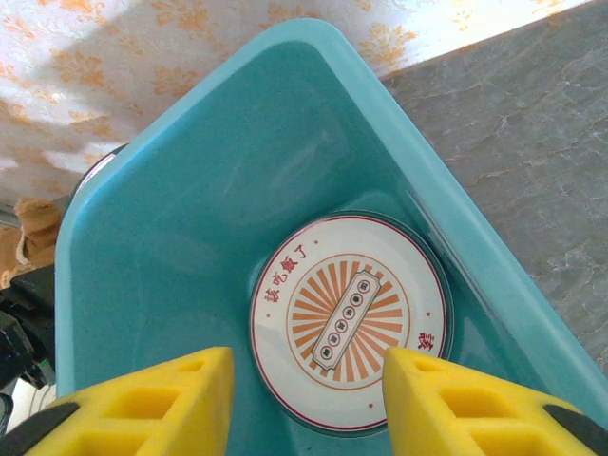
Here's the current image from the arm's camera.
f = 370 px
Is the surface at (422, 201) or the bin at (238, 171) the nearer one? Tell me briefly. -> The surface at (422, 201), by the look of it.
depth of the surface at (589, 93)
Answer in inches. Answer in a sentence. -> That's 11.5 inches.
How much distance separates the camera from the surface at (266, 331)? Answer in inches. Answer in a sentence. -> I'd say 13.2 inches.
Distance from camera to the surface at (581, 307): does it exceed 20 inches? True or false? -> false
How much is the distance from the bin at (238, 171) to the surface at (422, 201)? Answer in inches. Answer in a sentence. -> My estimate is 6.9 inches.
The surface at (275, 118) is how far from the camera? Answer in inches. Answer in a sentence. -> The surface at (275, 118) sits about 9.8 inches away.
Depth to the surface at (180, 333), please. Answer in inches. Answer in a sentence. -> I'd say 11.1 inches.
In three-dimensional space, how far apart are the surface at (275, 118) and the surface at (266, 331)? Answer in inches. Tell me briefly. -> ~7.4 inches
